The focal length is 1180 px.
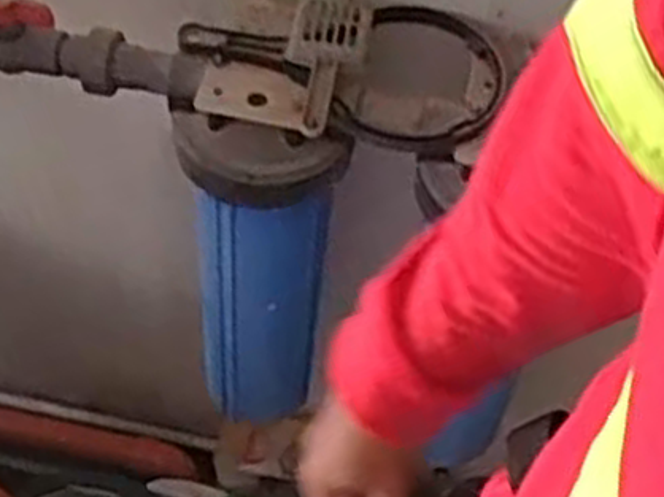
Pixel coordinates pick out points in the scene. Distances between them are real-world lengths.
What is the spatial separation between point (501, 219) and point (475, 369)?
101mm

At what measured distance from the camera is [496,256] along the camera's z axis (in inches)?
21.03

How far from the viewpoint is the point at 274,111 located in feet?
3.613

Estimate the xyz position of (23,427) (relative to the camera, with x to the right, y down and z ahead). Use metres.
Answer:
(-0.503, 0.292, 1.879)

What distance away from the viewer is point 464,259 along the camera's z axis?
54.8cm

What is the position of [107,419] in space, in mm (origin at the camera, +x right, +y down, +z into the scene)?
(-376, 287, 1940)

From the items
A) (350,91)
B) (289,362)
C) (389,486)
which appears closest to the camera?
(389,486)

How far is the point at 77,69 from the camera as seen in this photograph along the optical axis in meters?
1.138

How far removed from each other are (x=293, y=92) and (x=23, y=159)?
20.12 inches

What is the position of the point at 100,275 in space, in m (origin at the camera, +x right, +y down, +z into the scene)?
(-0.327, 0.038, 1.653)

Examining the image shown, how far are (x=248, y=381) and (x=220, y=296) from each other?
0.550 ft

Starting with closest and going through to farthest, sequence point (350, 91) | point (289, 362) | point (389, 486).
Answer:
1. point (389, 486)
2. point (350, 91)
3. point (289, 362)

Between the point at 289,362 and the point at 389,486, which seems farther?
the point at 289,362

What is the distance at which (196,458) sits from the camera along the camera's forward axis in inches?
73.35

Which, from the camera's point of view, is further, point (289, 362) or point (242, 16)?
point (289, 362)

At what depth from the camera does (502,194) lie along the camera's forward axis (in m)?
0.518

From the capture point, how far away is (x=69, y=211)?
1.557 meters

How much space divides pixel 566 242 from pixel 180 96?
673 mm

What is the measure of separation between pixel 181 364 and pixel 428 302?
135.4 centimetres

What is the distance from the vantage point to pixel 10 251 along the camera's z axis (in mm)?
1579

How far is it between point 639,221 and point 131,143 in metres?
1.085

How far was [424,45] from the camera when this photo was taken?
115.2 cm
